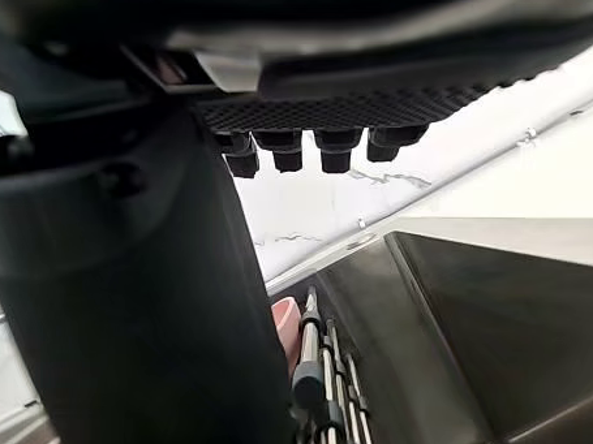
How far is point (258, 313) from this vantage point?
0.069 metres

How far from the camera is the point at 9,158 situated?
1.86 inches

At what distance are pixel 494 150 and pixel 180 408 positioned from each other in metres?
0.470

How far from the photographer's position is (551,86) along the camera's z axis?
0.439 m

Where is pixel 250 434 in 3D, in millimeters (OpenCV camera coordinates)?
(-8, 36, 65)

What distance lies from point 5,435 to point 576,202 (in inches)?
24.70

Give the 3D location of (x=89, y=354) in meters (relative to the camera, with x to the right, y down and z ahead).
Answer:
(-0.026, 0.017, 0.050)

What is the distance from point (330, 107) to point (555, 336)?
0.093m

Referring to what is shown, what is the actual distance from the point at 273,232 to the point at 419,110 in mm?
397

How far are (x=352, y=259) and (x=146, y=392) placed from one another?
26.5 cm

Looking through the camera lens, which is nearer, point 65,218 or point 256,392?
point 65,218

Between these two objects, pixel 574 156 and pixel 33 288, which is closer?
pixel 33 288

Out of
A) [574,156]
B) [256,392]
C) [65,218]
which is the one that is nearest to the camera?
[65,218]

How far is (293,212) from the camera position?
0.461m

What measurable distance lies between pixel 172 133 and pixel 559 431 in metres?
0.220

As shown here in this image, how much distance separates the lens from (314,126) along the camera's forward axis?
7.8 centimetres

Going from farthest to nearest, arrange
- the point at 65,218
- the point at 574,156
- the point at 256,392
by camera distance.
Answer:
1. the point at 574,156
2. the point at 256,392
3. the point at 65,218

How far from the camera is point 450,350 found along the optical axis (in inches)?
12.17

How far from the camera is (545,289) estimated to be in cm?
10.4

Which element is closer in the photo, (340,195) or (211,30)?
(211,30)

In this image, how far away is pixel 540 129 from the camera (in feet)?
1.442

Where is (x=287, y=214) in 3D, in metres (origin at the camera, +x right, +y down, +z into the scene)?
(-0.010, -0.008, 0.461)

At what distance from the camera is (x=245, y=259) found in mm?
68
